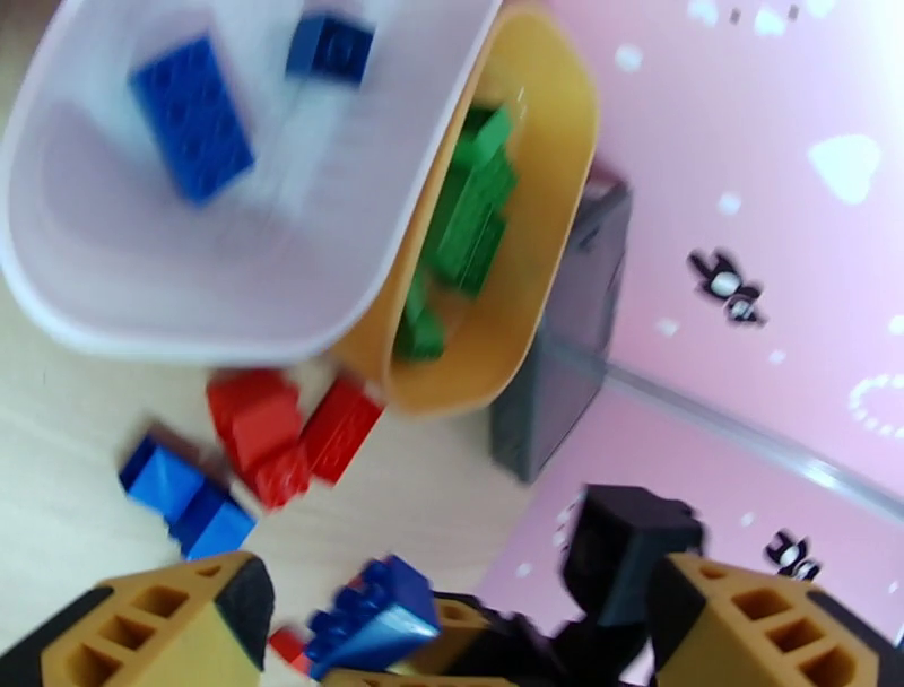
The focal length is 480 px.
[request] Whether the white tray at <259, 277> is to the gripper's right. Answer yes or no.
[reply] no
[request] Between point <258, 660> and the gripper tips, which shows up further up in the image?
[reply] the gripper tips
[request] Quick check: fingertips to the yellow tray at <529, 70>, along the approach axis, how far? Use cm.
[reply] 28.1 centimeters
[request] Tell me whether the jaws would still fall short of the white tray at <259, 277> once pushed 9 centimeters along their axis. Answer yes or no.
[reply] yes
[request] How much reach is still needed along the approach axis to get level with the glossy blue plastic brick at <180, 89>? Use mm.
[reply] 98 millimeters
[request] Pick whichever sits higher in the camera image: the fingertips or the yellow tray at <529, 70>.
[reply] the yellow tray at <529, 70>
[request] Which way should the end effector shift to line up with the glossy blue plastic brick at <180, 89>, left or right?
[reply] left
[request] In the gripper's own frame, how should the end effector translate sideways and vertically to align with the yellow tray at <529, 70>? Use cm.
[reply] 5.0 centimeters to the right, then 12.8 centimeters up
